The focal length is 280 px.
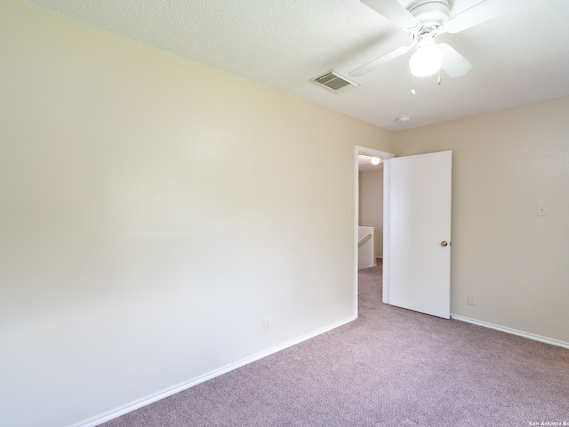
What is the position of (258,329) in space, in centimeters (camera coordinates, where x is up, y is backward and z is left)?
(-105, -253, 23)

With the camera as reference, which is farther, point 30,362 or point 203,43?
point 203,43

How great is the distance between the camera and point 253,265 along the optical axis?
8.17 ft

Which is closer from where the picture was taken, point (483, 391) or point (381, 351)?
point (483, 391)

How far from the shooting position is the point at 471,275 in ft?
10.5

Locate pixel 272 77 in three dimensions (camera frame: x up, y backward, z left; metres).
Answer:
(1.16, -2.38, 0.10)

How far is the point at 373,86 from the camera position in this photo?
97.2 inches

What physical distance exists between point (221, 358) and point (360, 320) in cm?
176

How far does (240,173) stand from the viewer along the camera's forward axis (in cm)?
240

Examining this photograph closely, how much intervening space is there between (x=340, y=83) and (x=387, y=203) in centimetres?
203

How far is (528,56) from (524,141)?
1214mm

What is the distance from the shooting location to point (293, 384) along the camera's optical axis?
2.13m

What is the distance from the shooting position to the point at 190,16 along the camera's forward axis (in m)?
1.66

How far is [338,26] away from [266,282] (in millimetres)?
2047

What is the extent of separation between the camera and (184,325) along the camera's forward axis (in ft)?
6.96

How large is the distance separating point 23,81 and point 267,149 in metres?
1.62

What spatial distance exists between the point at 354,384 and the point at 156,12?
280 cm

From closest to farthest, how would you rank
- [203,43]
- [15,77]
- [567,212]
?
[15,77] → [203,43] → [567,212]

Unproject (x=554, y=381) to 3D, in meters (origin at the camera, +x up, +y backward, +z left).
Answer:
(-1.29, -2.06, -2.07)

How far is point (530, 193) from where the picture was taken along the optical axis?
2.78 metres

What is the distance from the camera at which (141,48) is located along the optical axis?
195cm

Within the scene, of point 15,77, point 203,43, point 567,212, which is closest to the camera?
point 15,77

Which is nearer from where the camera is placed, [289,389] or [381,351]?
[289,389]
